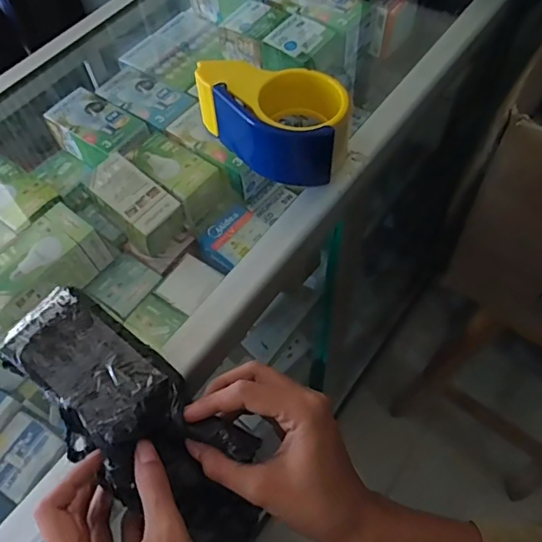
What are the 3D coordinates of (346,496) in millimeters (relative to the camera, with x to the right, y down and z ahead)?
(42, 126, 275)

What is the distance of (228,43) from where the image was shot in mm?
594

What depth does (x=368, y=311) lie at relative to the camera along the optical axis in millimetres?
1124

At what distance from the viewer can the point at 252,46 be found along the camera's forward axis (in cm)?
57.7

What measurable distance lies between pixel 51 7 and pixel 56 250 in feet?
3.45

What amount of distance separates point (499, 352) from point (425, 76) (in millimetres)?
1217

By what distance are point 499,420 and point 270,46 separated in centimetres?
95.3

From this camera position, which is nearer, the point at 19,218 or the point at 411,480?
the point at 19,218

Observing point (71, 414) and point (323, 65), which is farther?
point (323, 65)

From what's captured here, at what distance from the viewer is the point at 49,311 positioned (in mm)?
318

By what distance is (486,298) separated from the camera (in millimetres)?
769

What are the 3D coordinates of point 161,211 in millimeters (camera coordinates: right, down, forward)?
(-116, -63, 524)

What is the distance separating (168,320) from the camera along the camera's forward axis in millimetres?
515

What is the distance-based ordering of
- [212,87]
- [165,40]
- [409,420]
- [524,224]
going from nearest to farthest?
1. [212,87]
2. [524,224]
3. [165,40]
4. [409,420]

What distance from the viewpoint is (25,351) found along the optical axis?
0.993 ft

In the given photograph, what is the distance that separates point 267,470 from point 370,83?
546 millimetres

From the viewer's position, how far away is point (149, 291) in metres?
0.53

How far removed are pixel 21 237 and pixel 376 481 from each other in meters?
1.39

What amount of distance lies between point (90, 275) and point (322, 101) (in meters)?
0.31

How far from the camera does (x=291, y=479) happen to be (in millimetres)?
271

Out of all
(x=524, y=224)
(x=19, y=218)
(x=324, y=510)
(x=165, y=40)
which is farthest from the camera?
(x=165, y=40)

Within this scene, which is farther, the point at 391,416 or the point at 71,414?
the point at 391,416

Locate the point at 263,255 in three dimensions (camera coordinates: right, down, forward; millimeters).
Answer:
(-6, -12, 390)
